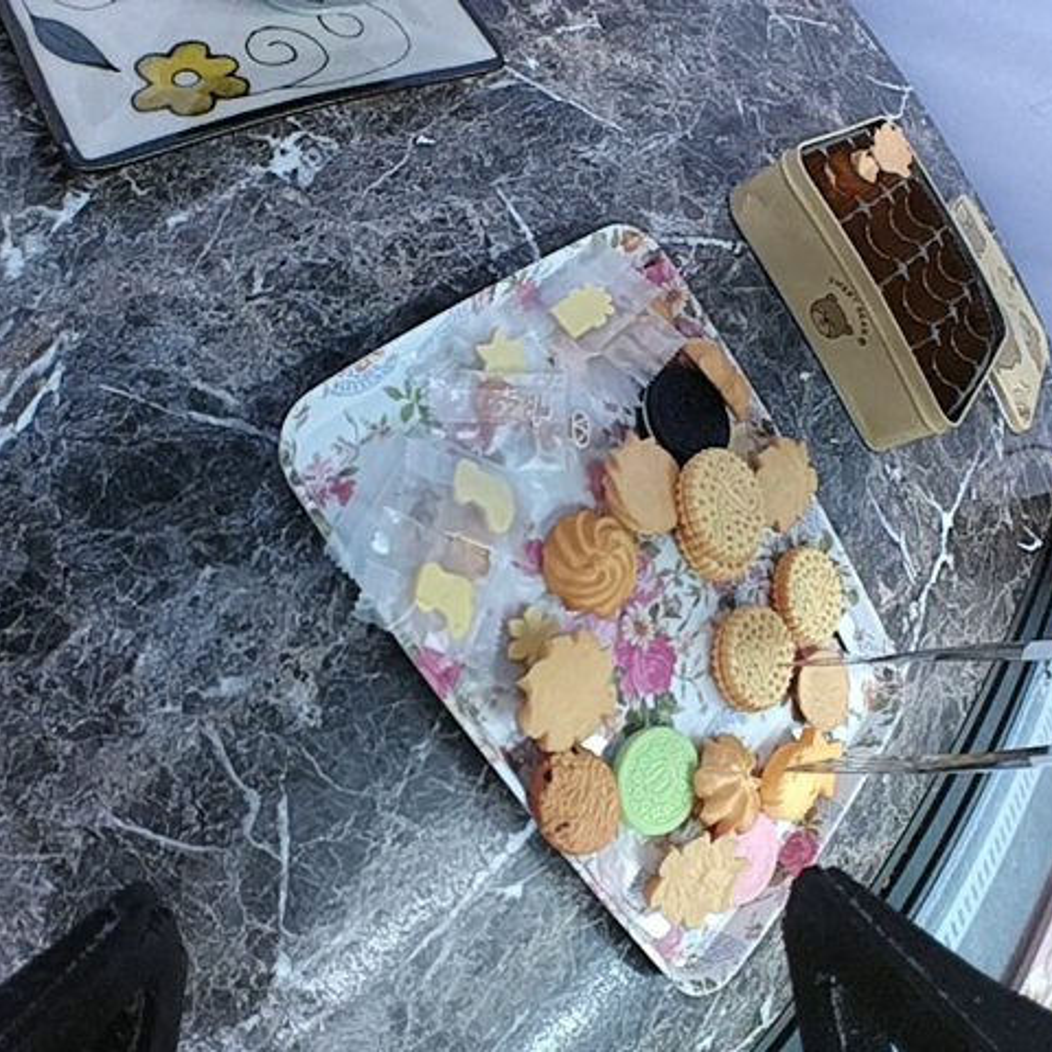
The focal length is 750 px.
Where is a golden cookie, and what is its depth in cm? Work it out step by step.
Pixel: (592, 553)
Opposite edges: (590, 511), (590, 612)
Span in the image = 612 − 511 = 101 px
Physical span ≈ 3.8 cm
Depth = focal length × physical span / span in the image = 750 × 3.8 / 101 = 28.2 cm
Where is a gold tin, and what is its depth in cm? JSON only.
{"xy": [866, 257], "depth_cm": 36.4}
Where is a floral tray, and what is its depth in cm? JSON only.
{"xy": [373, 399], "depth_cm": 26.4}
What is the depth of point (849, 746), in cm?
34.8
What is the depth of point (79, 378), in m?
0.225
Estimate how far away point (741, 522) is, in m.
0.306
